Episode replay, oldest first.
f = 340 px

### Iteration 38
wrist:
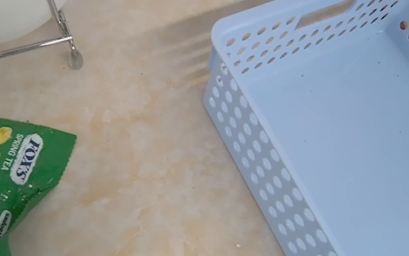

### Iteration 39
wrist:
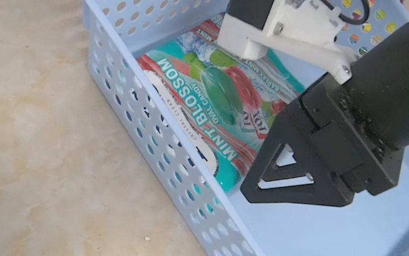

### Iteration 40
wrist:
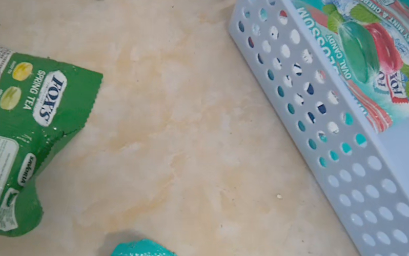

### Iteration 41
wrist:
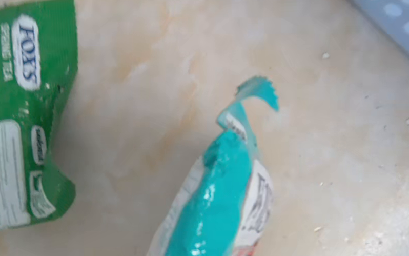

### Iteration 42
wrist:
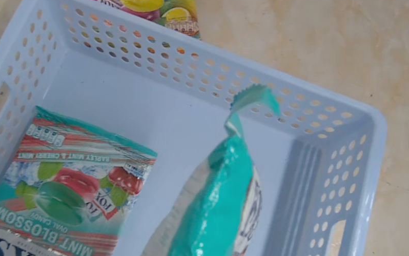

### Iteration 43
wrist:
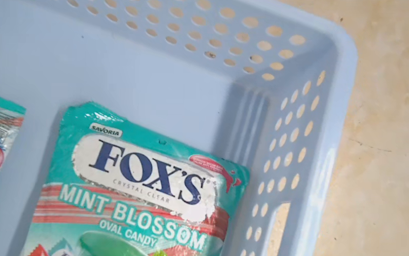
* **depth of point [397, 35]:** 313 millimetres
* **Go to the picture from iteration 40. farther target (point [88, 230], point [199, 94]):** Point [199, 94]
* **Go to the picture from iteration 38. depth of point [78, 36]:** 328 millimetres
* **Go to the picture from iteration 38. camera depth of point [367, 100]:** 369 millimetres
